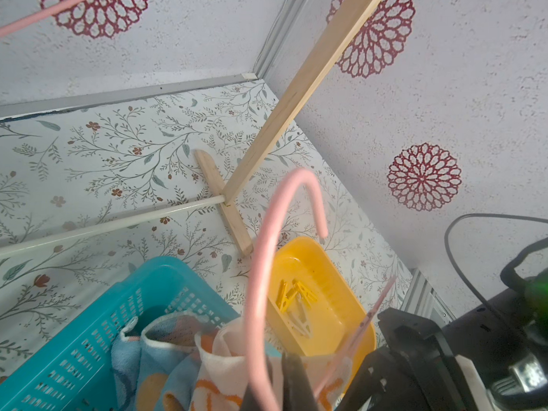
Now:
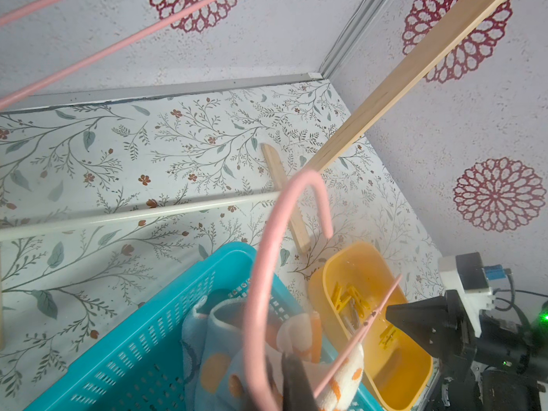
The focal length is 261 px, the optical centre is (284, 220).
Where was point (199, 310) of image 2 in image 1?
[128, 333]
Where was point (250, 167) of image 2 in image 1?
[183, 174]
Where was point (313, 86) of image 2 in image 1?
[247, 87]
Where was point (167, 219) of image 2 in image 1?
[89, 240]
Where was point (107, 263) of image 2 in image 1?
[16, 299]
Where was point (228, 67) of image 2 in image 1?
[150, 73]
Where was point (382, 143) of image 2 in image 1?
[320, 138]
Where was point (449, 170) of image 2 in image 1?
[381, 158]
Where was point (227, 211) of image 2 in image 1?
[160, 223]
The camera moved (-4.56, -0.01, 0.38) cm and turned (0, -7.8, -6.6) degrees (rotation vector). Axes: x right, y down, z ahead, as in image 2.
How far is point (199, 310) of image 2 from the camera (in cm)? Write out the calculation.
In image 1: (128, 333)
Lens distortion: small, but non-square pixels can throw off triangulation
Estimated depth ≈ 34.0 cm
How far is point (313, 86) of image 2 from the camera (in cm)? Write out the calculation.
In image 1: (247, 87)
Lens distortion: small, but non-square pixels can throw off triangulation
Estimated depth ≈ 69.9 cm
